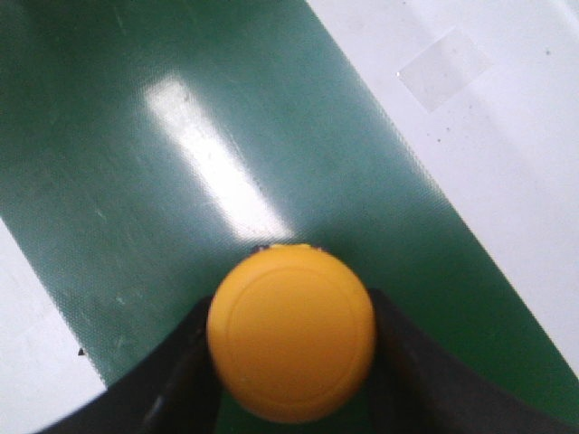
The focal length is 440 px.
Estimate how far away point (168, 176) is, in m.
0.18
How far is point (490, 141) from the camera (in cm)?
25.5
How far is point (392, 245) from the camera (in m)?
0.17
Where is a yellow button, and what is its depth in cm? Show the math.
Pixel: (292, 332)
Opposite edges: (207, 334), (374, 334)
Size in the image = 374 - 207 = 167 px
True size ≈ 3.6 cm
Depth = focal length * true size / size in the image = 440 * 3.6 / 167 = 9.5 cm
